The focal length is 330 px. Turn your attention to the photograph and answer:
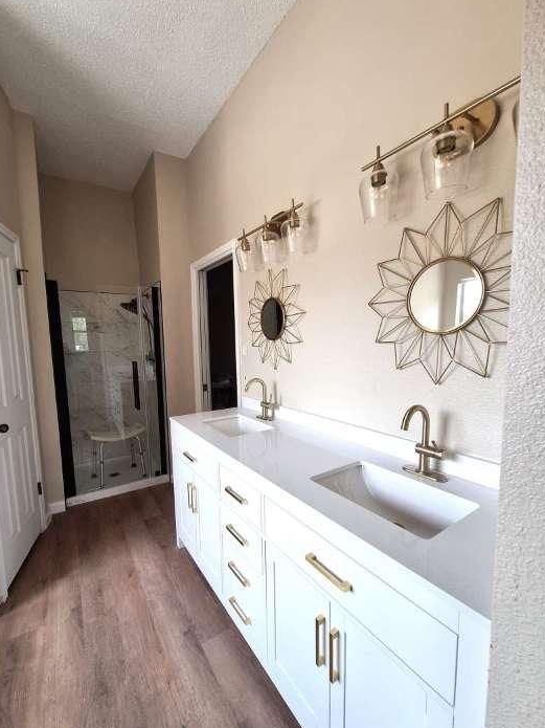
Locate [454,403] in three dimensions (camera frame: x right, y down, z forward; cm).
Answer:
(61, 14, 112)

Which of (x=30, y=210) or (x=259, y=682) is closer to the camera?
(x=259, y=682)

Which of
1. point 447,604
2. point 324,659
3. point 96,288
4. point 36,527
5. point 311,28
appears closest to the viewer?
point 447,604

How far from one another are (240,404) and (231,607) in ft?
4.01

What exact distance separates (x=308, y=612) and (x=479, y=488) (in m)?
0.64

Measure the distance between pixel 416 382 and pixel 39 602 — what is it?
7.07 feet

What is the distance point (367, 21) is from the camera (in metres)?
1.32

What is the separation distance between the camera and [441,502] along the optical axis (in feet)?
3.36

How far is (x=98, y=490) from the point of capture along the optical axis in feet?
9.32

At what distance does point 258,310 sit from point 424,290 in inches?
44.8

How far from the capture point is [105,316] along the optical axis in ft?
10.5

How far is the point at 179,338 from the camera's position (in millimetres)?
2954

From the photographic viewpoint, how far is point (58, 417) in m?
2.55

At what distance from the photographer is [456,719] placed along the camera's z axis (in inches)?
23.9

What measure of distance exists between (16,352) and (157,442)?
57.7 inches

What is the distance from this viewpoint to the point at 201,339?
2975 millimetres

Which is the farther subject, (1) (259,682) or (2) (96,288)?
(2) (96,288)

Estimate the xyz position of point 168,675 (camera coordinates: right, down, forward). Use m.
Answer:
(-0.42, 1.26, 1.29)

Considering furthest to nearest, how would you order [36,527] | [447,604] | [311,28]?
[36,527] > [311,28] > [447,604]

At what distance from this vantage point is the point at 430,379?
1.19m

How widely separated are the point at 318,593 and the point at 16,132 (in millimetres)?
3266

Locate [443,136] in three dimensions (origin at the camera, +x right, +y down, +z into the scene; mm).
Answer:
(491, -653, 987)

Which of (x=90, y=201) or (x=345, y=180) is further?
(x=90, y=201)
